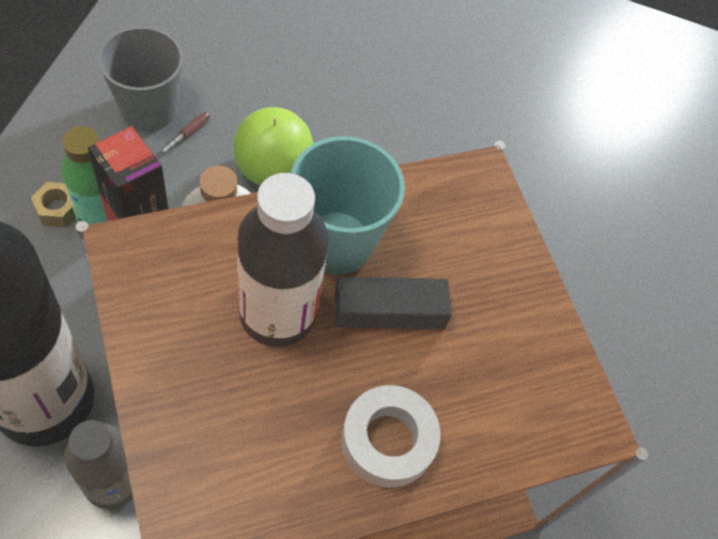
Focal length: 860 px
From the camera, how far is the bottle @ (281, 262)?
18.6 in
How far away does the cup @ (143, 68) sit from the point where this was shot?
35.9 in
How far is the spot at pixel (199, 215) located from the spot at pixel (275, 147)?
9.7 in
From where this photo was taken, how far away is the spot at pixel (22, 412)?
26.2 in
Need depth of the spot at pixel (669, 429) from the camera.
32.2 in
